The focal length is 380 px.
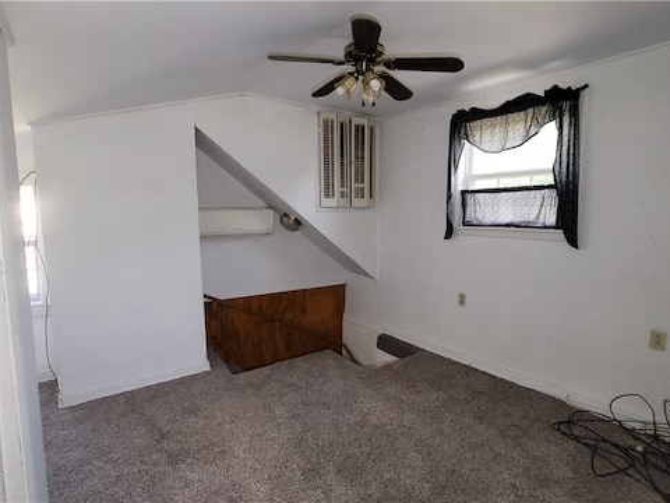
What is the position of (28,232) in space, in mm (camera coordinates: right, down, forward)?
(-2448, -150, 2999)

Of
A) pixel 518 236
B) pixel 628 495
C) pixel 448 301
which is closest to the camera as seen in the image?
pixel 628 495

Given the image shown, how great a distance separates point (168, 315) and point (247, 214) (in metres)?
1.24

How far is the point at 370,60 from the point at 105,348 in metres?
2.58

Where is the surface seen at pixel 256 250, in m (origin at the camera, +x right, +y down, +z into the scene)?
(-0.82, -0.01, 3.89)

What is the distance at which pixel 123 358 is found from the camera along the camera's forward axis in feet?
9.04

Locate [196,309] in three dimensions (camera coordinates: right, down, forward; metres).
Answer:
(-1.11, 0.46, 3.00)

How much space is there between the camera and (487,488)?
1795 mm

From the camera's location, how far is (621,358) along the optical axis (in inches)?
90.5

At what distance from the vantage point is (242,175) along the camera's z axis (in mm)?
3431

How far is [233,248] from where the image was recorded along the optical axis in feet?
12.4

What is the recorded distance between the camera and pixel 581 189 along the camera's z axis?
2.41 m

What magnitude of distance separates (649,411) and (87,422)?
3.38 meters

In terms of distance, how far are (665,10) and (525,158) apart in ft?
3.67

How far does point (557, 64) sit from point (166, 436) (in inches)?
128

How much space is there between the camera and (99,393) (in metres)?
2.68

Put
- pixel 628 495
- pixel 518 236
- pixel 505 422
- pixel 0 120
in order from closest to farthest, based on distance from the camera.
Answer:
1. pixel 0 120
2. pixel 628 495
3. pixel 505 422
4. pixel 518 236

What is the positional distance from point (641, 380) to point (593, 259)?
74 centimetres

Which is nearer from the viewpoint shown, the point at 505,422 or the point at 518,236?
the point at 505,422

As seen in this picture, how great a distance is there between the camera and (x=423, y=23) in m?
1.81

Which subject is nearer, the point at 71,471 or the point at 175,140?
the point at 71,471

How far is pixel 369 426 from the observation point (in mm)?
2287

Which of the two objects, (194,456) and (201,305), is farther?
(201,305)
